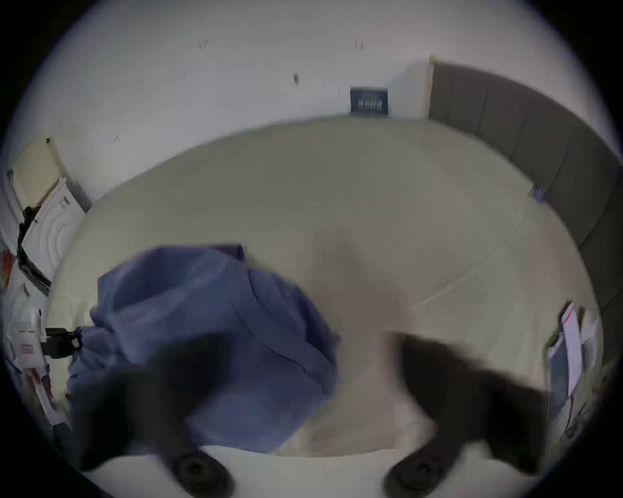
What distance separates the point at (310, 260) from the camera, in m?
Its depth is about 0.16 metres.

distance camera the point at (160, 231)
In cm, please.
I'd say 22 centimetres.

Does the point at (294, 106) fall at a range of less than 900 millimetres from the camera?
Yes

